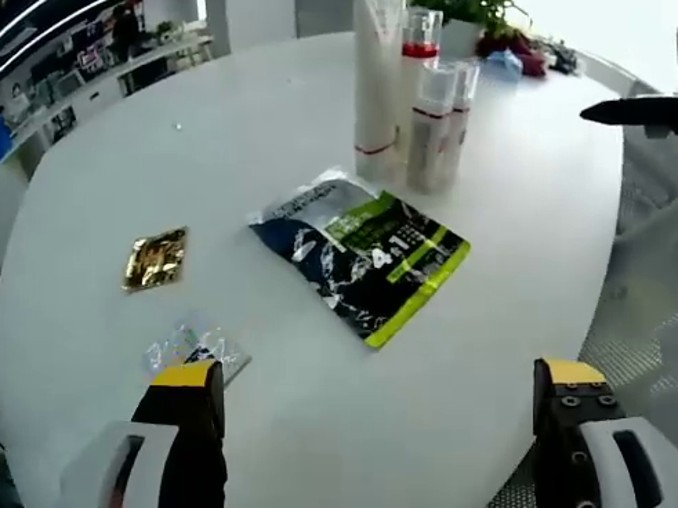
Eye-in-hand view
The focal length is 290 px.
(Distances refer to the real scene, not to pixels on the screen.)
What's the straight distance from pixel 385,200 over to pixel 475,363?
About 16 cm
depth check: pixel 385,200 vs pixel 475,363, which is farther
Pixel 385,200
Could you check which is nearer to the camera, pixel 142,111 or pixel 347,291?
Pixel 347,291
Do you think pixel 543,214 or pixel 453,425 is closer to the camera?
Pixel 453,425
distance from camera to pixel 187,116?
About 44 cm
How far off is pixel 142,111 from pixel 543,214?
About 80 cm
